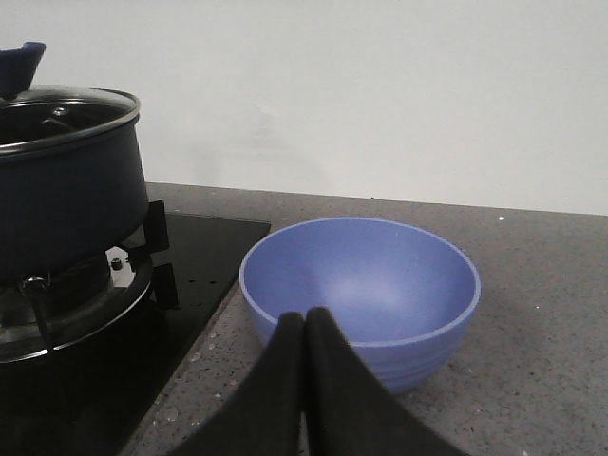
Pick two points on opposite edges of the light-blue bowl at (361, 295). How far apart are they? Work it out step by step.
Actual span ~ 14.6 cm
Edges: (249, 251), (464, 332)
Span in the image = sqrt((464 - 249)**2 + (332 - 251)**2) = 230 px
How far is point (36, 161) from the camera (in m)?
0.279
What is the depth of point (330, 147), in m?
0.591
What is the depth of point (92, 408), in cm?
28.3
